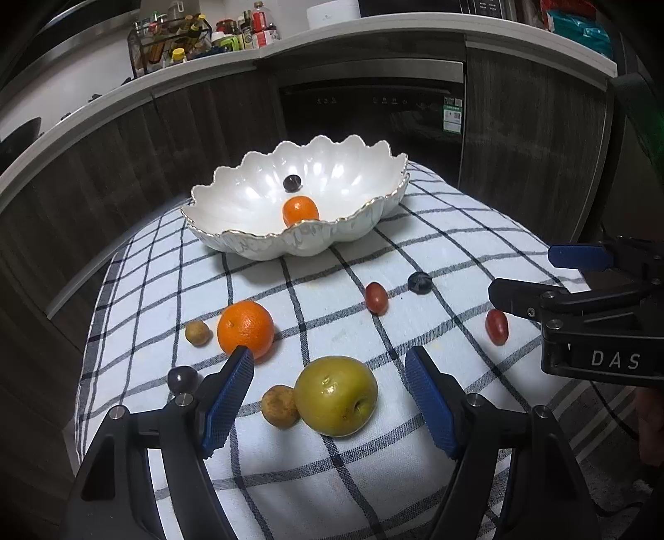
Work out how far the cloth at (332, 474) is from the bowl at (233, 243). Use centimeters.
19.4 centimetres
Could you check if the bowl at (233, 243) is closer to the camera than 49 centimetres?
yes
depth from camera for the surface at (116, 234)
Use centimeters.
52.0 centimetres
Along the viewing direction, how far away is the cloth at (332, 474)? Use centimeters.
12.1 centimetres
How far into the scene is the surface at (517, 134), counting from the camera? Use centimeters.
35.3 centimetres
What is the depth value of the surface at (230, 480)? Use centimeters.
11.7 centimetres
how far behind the surface at (416, 337), depth-wise, is the surface at (248, 69)? Use centimeters.
39.6 centimetres
